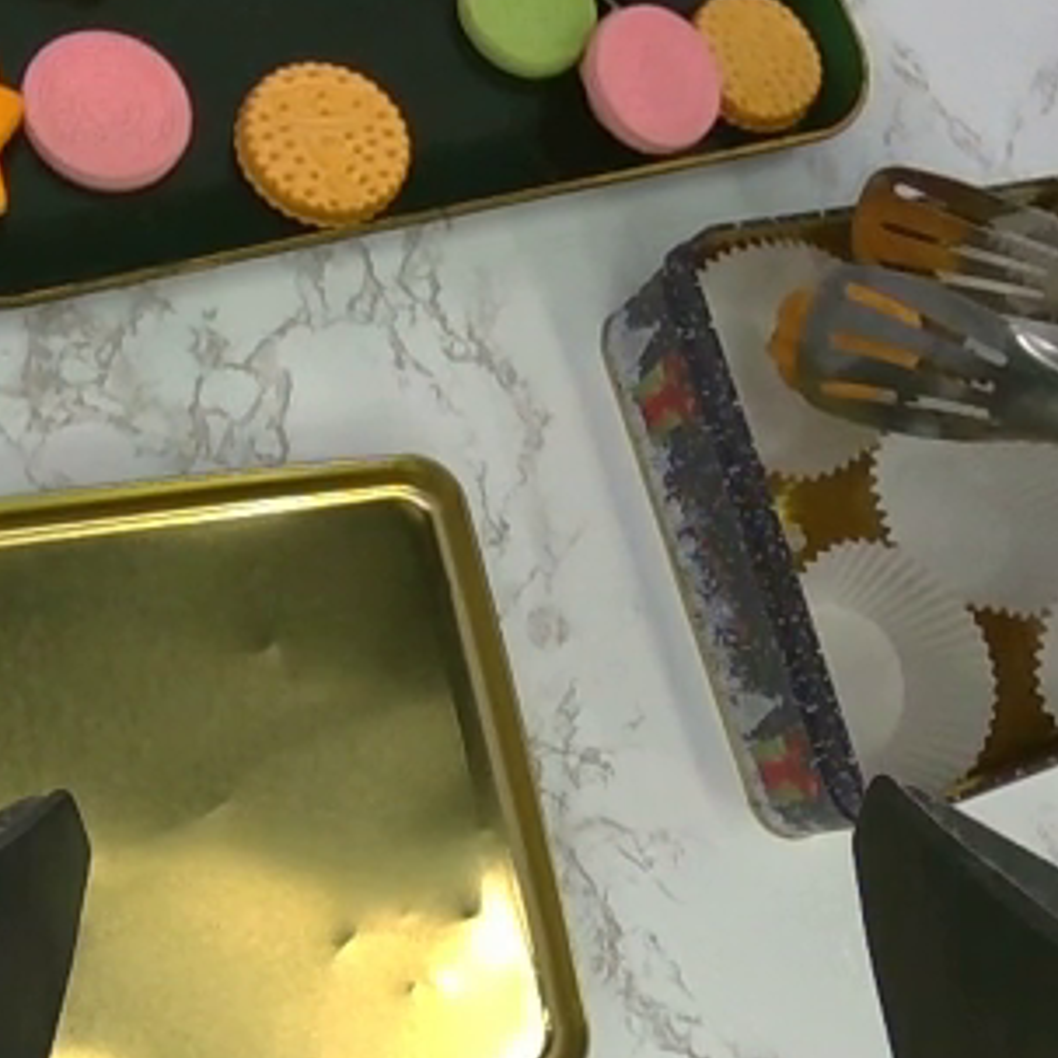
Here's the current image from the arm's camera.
A bar sliding in from the left side of the image would reach which one last, the orange cookie at (322,141) or the pink cookie at (103,92)?
the orange cookie

Which horizontal direction in the camera image points from the pink cookie at (103,92) toward the orange cookie at (322,141): left or right?
right

